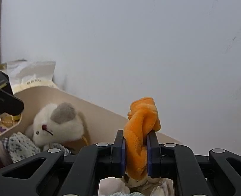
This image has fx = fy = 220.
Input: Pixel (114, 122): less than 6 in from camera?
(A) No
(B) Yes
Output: A
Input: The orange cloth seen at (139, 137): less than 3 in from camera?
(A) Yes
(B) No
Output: B
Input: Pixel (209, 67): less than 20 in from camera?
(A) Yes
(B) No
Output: A
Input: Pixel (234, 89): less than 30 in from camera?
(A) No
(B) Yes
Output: B
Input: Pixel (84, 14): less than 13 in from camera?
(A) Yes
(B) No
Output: B
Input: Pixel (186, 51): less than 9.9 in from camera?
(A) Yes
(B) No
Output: B
